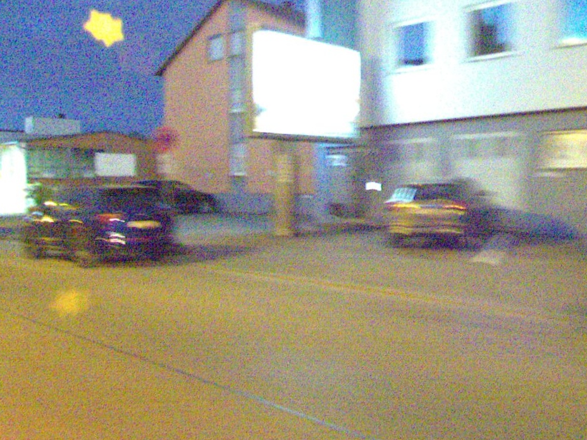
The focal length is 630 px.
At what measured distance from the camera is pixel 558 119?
14.8 meters

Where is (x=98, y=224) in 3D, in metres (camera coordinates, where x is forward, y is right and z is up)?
(12.93, -3.67, -0.05)

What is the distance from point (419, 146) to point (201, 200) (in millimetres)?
16069

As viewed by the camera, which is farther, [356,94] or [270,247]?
[356,94]

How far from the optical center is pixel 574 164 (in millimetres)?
14518

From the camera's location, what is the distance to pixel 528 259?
1072 cm

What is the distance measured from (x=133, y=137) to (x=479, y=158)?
3392 centimetres

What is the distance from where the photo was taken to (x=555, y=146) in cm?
1506

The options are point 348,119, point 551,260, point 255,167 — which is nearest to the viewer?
point 551,260

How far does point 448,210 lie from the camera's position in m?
12.6

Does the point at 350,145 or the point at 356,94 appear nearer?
the point at 356,94

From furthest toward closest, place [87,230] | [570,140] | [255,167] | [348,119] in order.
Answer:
1. [255,167]
2. [348,119]
3. [570,140]
4. [87,230]

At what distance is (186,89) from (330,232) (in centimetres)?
2041

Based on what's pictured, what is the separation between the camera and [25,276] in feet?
38.3

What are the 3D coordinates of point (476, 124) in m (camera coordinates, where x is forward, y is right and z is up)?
(16.60, 4.98, 2.53)

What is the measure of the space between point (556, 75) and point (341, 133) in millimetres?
6332

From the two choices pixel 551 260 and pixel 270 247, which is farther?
pixel 270 247

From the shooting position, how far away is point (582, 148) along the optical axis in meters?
14.4

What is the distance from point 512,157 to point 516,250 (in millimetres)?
4432

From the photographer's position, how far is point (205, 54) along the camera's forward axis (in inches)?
1327

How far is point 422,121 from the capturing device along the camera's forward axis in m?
18.0

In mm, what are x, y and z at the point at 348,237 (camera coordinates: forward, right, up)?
(16042, 1408, -427)

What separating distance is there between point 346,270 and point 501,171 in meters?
7.01
